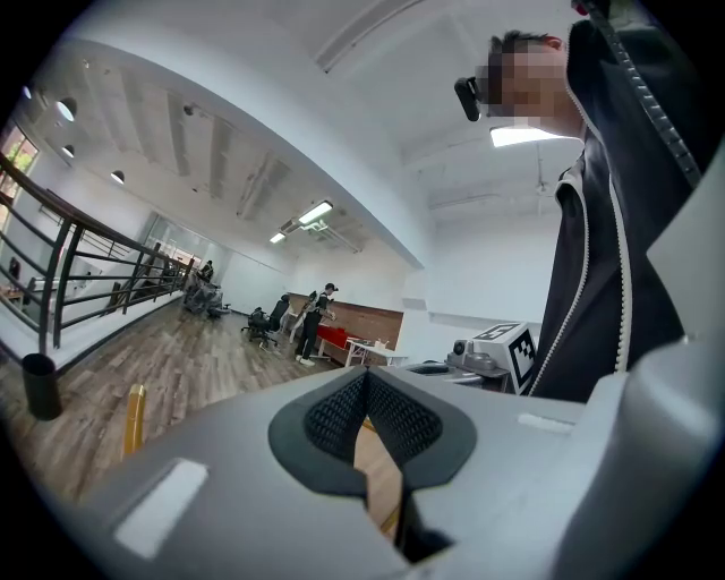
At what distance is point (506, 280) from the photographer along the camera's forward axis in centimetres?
191.3

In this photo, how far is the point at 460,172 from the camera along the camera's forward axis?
1.987 meters

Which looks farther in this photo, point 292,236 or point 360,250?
point 292,236

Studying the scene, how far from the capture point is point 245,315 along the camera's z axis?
5.328m

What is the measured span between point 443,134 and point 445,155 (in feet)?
0.931

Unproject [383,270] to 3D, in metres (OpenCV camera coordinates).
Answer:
(0.395, -0.309, 3.572)

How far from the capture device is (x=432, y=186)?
7.879 feet

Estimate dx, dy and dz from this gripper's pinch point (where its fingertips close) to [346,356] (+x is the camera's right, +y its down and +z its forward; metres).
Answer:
(-0.414, 1.508, 3.439)

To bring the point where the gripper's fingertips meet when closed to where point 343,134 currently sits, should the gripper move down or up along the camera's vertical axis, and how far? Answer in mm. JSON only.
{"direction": "up", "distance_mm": 1627}

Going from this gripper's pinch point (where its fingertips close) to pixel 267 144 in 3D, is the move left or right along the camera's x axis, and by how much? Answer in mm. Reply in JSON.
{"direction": "left", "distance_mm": 798}

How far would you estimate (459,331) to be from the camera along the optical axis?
2218 millimetres

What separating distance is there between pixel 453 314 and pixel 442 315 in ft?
0.694

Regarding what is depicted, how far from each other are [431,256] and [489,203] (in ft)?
4.107

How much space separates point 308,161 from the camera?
47.43 inches

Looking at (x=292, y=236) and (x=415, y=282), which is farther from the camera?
(x=292, y=236)

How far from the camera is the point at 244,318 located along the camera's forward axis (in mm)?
4885

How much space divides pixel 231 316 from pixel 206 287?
5.567 feet

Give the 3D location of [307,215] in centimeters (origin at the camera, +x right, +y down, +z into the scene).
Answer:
(-120.2, -145.4, 335.8)

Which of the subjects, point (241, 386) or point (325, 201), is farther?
point (325, 201)

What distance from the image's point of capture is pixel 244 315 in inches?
208.40

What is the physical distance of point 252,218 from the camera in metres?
5.170

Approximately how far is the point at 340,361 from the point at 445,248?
3.140 metres

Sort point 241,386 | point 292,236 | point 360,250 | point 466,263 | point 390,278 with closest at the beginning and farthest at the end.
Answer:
1. point 241,386
2. point 466,263
3. point 390,278
4. point 360,250
5. point 292,236

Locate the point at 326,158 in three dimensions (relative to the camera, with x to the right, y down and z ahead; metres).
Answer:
(-0.339, -1.137, 1.307)

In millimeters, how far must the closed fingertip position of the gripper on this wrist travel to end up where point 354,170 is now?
1878

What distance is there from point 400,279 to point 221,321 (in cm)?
441.2

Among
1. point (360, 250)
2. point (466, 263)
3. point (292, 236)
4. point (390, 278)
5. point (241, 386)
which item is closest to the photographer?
point (241, 386)
